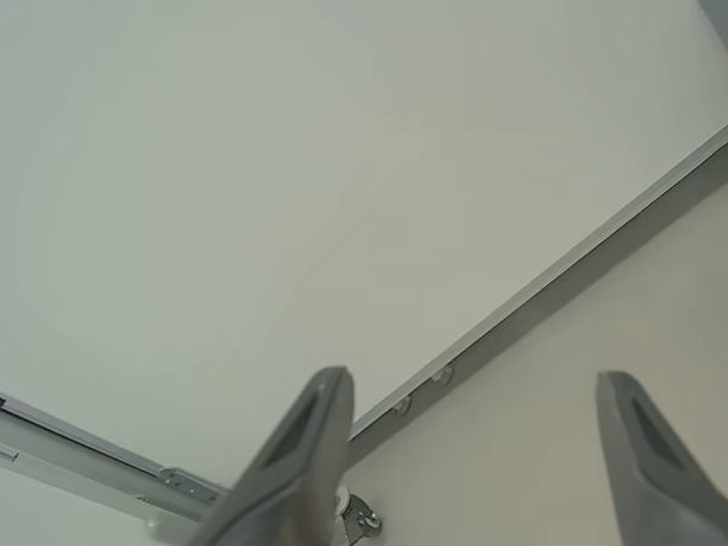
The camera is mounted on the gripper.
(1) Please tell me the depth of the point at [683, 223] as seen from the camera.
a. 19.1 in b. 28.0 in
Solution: b.
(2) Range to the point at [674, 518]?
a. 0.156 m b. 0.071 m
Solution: b.
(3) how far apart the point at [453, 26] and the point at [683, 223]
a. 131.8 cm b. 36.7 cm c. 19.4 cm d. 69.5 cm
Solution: b.
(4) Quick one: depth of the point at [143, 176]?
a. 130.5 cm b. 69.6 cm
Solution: b.
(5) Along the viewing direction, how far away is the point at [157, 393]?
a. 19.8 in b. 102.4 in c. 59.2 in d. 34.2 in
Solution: d.
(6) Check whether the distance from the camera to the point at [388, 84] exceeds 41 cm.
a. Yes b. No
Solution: a.
